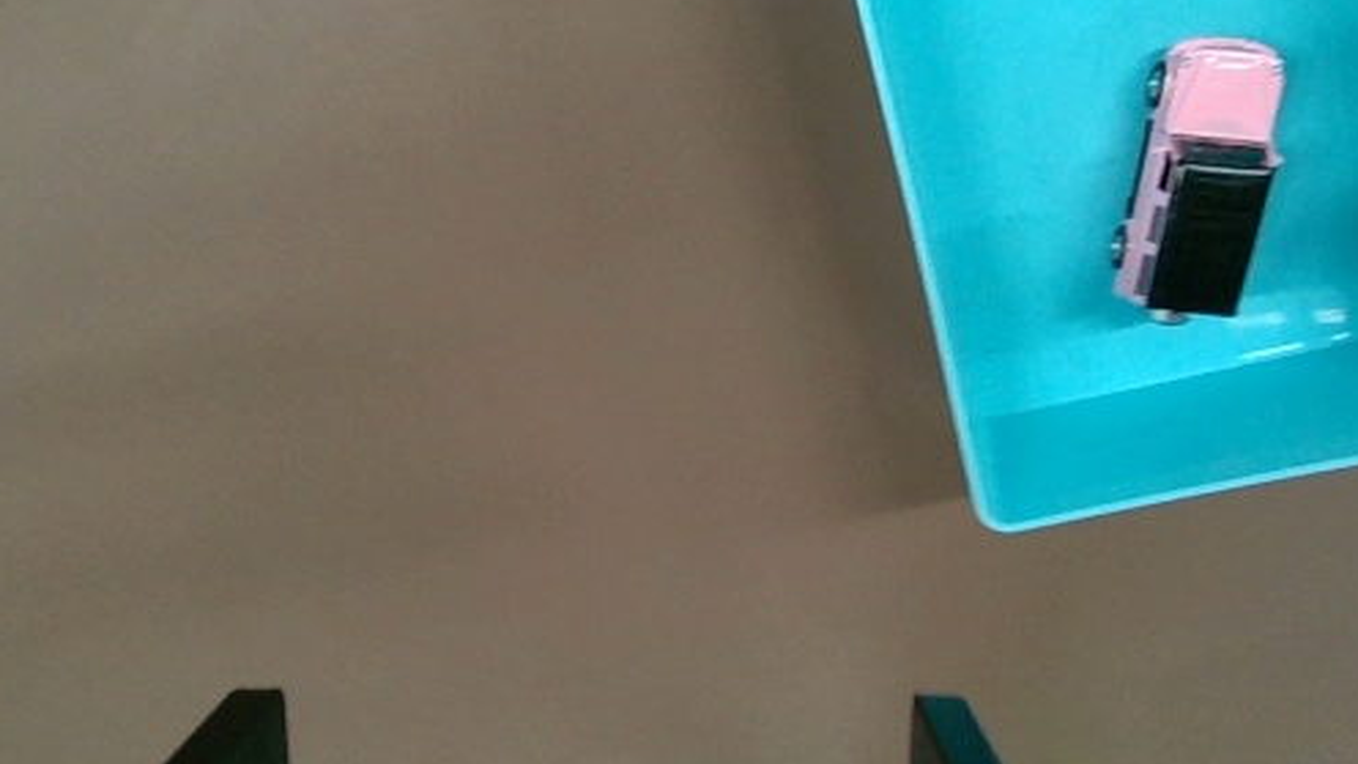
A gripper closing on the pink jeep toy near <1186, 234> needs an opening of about 5.4 centimetres.
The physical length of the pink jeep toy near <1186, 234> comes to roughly 12.4 centimetres.
